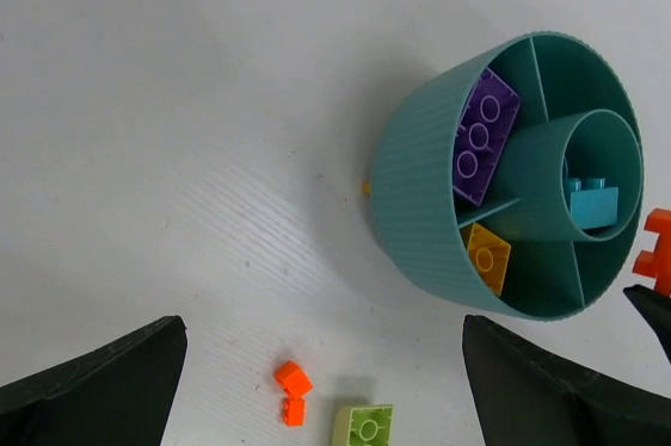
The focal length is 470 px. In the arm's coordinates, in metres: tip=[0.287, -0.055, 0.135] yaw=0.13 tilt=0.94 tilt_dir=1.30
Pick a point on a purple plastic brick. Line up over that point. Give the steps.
Purple plastic brick: at (493, 104)
Going straight down, the gripper lands at: (221, 294)
Offset right in the picture: about 0.121 m
Offset up in the picture: about 0.099 m
Picture right, in the arm's axes = (cos(yaw), sin(yaw)) = (cos(0.13), sin(0.13)) = (0.992, 0.130)
Picture up, in the arm's axes = (-sin(yaw), cos(yaw)) = (-0.130, 0.992)
Move = offset right * picture right + offset up * picture up = 0.121 * (0.992, 0.130) + 0.099 * (-0.130, 0.992) = (0.107, 0.114) m
New position = tip + move = (0.287, -0.055) + (0.107, 0.114) = (0.394, 0.059) m
Distance to move = sqrt(0.107^2 + 0.114^2) = 0.156 m
Lined up already (within 0.02 m)? 0.156 >= 0.02, so no
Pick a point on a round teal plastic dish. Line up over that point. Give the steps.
Round teal plastic dish: at (576, 118)
Going straight down, the gripper lands at: (221, 294)
Offset right in the picture: about 0.136 m
Offset up in the picture: about 0.084 m
Picture right, in the arm's axes = (cos(yaw), sin(yaw)) = (cos(0.13), sin(0.13)) = (0.992, 0.130)
Picture up, in the arm's axes = (-sin(yaw), cos(yaw)) = (-0.130, 0.992)
Move = offset right * picture right + offset up * picture up = 0.136 * (0.992, 0.130) + 0.084 * (-0.130, 0.992) = (0.124, 0.101) m
New position = tip + move = (0.287, -0.055) + (0.124, 0.101) = (0.411, 0.046) m
Distance to move = sqrt(0.124^2 + 0.101^2) = 0.160 m
Lined up already (within 0.02 m)? 0.160 >= 0.02, so no
